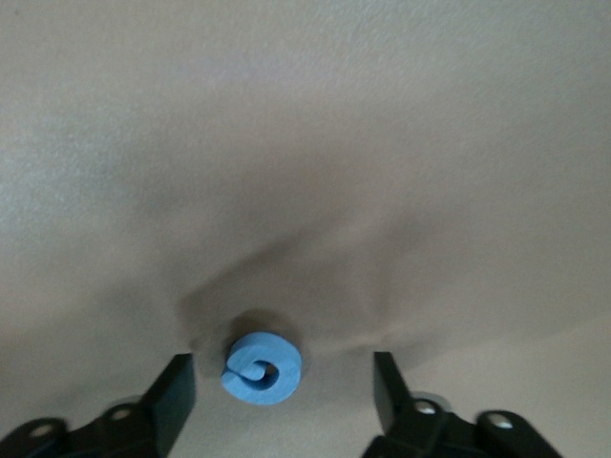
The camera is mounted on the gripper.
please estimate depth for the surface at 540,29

106 millimetres

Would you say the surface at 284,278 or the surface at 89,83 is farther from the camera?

the surface at 284,278

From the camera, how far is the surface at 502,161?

121 millimetres

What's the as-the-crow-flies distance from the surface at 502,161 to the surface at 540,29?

39 millimetres

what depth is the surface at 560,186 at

124 millimetres

